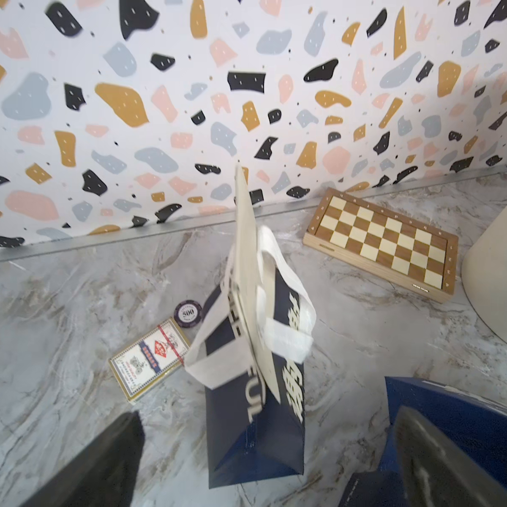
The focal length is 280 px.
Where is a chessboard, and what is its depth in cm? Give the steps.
Pixel: (391, 245)
Edge pixels: (314, 214), (455, 272)
Size in the image = sqrt((455 - 314)^2 + (272 - 214)^2) = 152 px
Actual size ≈ 23.2 cm
Depth = focal length * actual size / size in the image = 280 * 23.2 / 152 = 42.7 cm
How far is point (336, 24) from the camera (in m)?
0.352
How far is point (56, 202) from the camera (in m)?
0.407
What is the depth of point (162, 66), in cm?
32.6
